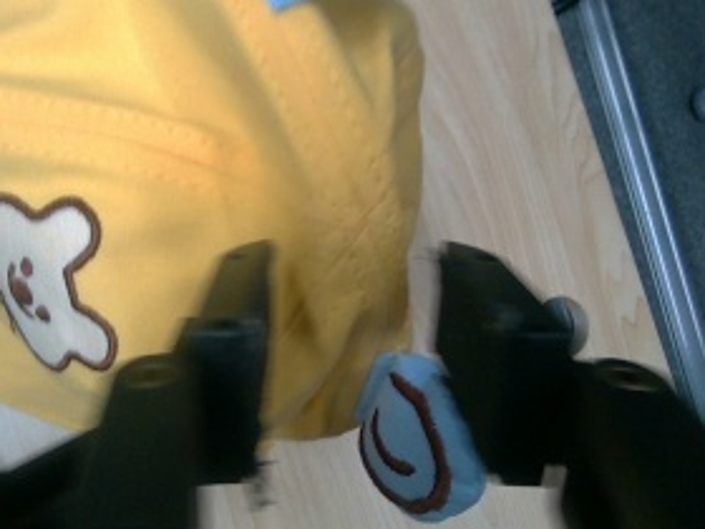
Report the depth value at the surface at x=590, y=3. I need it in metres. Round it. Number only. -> 1.2
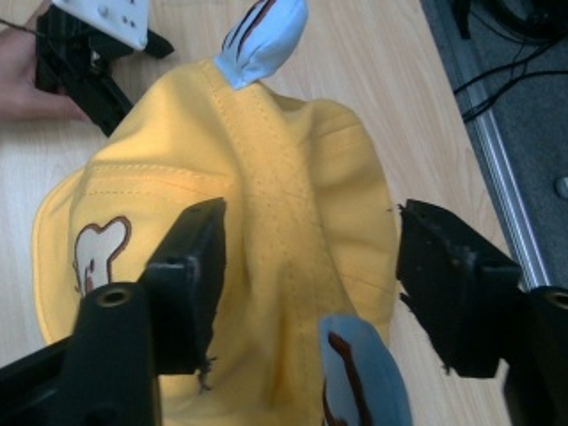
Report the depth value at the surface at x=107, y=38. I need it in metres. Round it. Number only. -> 0.3
